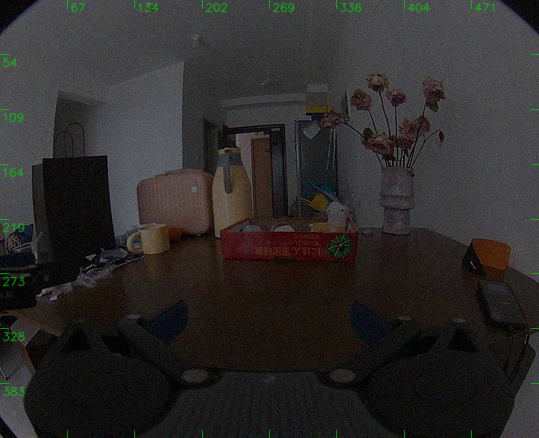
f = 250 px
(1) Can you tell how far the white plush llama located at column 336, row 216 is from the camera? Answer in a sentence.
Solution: The camera is separated from the white plush llama located at column 336, row 216 by 2.3 feet.
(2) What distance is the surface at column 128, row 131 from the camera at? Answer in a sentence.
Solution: Seen from the camera, the surface at column 128, row 131 lies at a depth of 9.5 feet.
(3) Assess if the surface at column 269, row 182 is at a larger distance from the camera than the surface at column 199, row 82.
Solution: Yes.
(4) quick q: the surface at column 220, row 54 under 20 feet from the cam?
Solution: Yes.
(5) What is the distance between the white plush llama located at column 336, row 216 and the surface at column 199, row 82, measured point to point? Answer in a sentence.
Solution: The direct distance between the white plush llama located at column 336, row 216 and the surface at column 199, row 82 works out to 12.2 feet.
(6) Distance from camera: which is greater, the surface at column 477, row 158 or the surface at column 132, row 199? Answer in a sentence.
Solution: From the camera's viewpoint, the farther of the surface at column 477, row 158 and the surface at column 132, row 199 is the surface at column 132, row 199.
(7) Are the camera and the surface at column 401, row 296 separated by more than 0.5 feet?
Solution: Yes.
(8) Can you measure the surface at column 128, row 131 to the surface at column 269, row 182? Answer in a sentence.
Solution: The surface at column 128, row 131 and the surface at column 269, row 182 are 10.2 feet apart.
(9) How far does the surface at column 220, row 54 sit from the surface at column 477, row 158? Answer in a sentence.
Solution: The direct distance between the surface at column 477, row 158 and the surface at column 220, row 54 works out to 10.7 feet.
